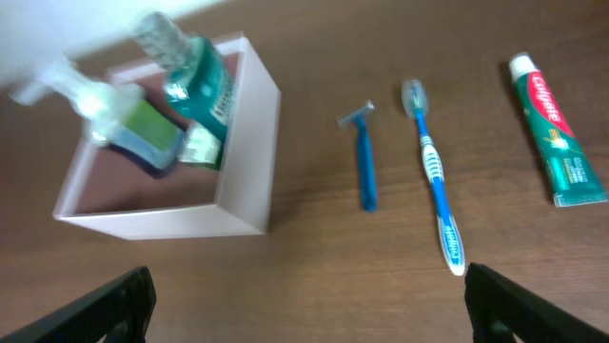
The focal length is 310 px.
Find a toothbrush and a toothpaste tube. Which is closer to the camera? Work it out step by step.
Toothbrush: at (413, 91), depth ≈ 31.4 cm
Toothpaste tube: at (578, 190), depth ≈ 24.1 cm
Depths: 24.1 < 31.4
Closer to the camera: toothpaste tube
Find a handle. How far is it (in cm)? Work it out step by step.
Pixel: (451, 242)
Edge pixels: (426, 135), (458, 274)
Size in pixels = √((458 − 426)² + (274 − 135)²) = 143 px
True size ≈ 13.0 cm
Distance from the camera = focal length × true size ÷ size in pixels = 310 × 13.0 ÷ 143 = 28.2 cm
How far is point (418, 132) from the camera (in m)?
0.32
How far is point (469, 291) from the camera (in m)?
0.09
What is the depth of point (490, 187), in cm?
27.2
